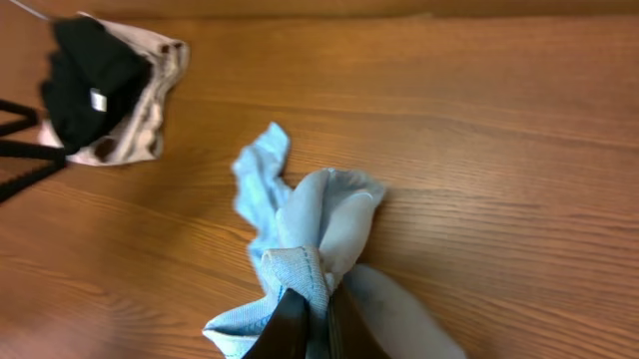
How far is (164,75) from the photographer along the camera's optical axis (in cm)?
59.6

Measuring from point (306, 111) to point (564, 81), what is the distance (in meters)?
0.35

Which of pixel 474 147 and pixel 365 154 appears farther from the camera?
pixel 365 154

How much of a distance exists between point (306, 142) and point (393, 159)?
0.455 feet

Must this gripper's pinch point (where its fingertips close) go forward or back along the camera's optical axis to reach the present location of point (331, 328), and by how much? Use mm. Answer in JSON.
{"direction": "back", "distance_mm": 30}

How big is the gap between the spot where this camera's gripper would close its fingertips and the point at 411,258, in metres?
0.37

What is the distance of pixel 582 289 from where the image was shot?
0.37 m

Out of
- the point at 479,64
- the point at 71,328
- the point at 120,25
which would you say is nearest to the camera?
the point at 479,64

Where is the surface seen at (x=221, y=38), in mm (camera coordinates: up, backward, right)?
(261, -602, -178)

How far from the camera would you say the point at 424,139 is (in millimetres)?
453

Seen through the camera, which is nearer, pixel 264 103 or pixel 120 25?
pixel 264 103

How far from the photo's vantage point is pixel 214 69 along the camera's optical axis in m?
0.59

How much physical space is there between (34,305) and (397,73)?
2.623 feet

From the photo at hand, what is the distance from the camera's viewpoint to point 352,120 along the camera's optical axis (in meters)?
0.49

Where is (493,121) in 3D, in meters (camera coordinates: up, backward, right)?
(0.076, -0.429, 0.236)

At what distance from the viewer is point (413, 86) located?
47.1 cm

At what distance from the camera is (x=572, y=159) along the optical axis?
0.39m

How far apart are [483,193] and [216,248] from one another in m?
0.41

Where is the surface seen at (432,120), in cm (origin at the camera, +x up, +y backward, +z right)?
(8.2, -45.4, 16.3)

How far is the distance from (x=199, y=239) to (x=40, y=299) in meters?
0.38

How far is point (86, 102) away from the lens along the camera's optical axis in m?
0.55

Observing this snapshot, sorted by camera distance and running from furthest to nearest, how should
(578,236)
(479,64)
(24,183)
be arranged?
(479,64) > (578,236) > (24,183)

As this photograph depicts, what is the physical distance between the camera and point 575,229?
1.243 feet

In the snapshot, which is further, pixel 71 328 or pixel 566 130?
pixel 71 328

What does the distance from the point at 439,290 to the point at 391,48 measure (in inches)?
13.95

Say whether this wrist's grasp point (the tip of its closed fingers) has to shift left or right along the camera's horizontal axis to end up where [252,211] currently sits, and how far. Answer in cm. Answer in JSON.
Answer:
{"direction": "left", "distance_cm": 9.9}

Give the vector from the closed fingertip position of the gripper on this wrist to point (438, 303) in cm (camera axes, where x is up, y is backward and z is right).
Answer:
(-12.5, -31.6, 15.6)
